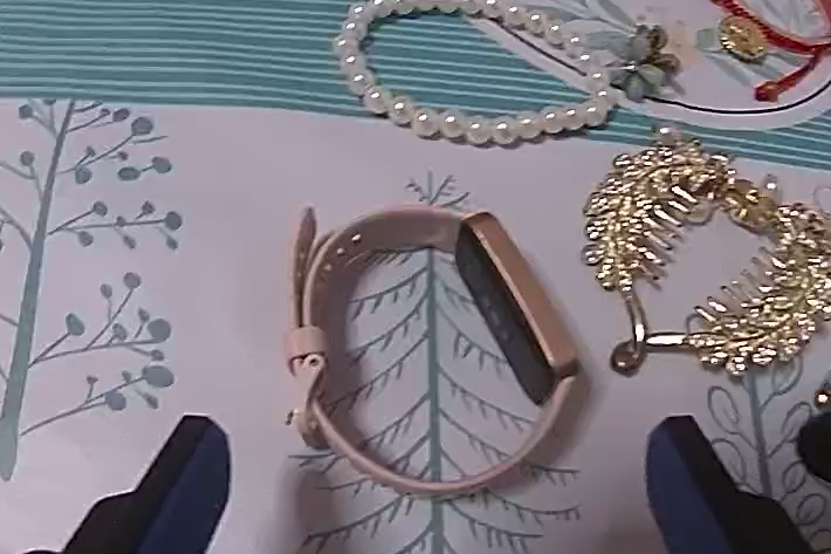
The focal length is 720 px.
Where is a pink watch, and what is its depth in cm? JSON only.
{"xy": [527, 327], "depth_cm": 14.8}
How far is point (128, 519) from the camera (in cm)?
8.5
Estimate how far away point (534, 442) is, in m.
0.148
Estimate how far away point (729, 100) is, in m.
0.223
